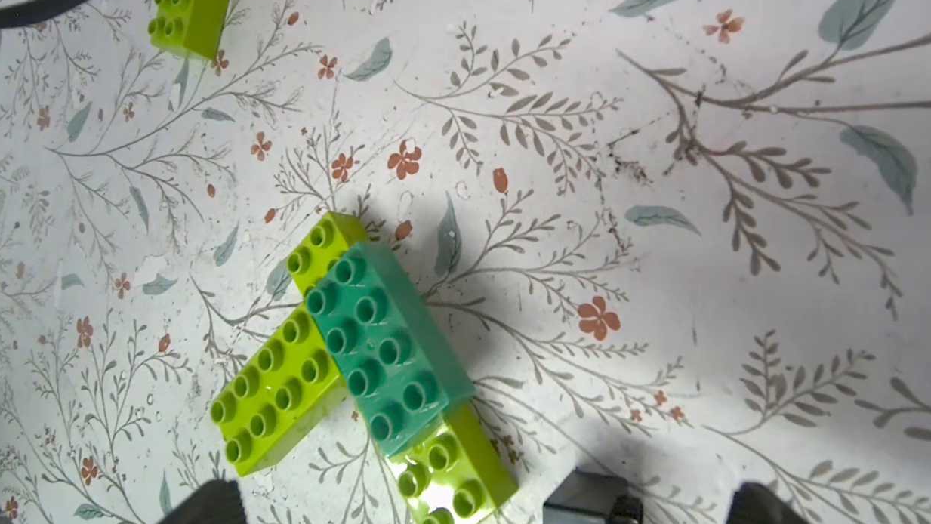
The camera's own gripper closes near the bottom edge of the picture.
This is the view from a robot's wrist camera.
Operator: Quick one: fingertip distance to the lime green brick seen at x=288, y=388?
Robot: about 0.117 meters
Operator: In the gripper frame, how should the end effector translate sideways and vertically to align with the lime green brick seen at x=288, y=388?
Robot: left 0.074 meters; down 0.045 meters
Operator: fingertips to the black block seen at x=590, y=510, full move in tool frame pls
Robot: right 0.029 meters; down 0.047 meters; forward 0.035 meters
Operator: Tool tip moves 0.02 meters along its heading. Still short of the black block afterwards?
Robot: yes
